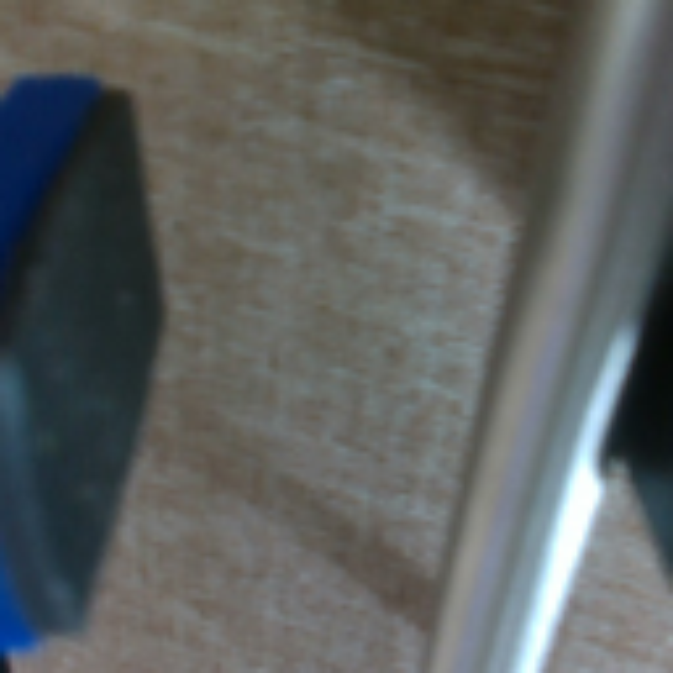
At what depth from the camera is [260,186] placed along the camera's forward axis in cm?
9.0

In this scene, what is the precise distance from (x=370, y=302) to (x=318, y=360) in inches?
0.46

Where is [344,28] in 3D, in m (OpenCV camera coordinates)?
(0.001, -0.028, 0.080)

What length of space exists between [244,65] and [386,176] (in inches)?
0.84

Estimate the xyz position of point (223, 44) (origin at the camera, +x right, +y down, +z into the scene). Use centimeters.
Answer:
(-1.5, -2.8, 8.4)

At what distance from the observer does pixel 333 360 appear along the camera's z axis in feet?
0.32

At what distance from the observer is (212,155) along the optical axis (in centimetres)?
9.0

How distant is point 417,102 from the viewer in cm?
8.1

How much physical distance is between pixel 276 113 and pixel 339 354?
28 mm

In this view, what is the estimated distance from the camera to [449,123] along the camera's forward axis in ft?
0.27

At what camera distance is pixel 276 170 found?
8.9cm

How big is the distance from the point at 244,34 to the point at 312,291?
0.091 feet

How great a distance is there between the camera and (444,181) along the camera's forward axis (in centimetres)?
8.4

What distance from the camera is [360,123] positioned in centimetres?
8.4

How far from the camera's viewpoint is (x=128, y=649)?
140 millimetres

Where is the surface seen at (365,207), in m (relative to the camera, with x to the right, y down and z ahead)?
(0.004, -0.013, 0.088)
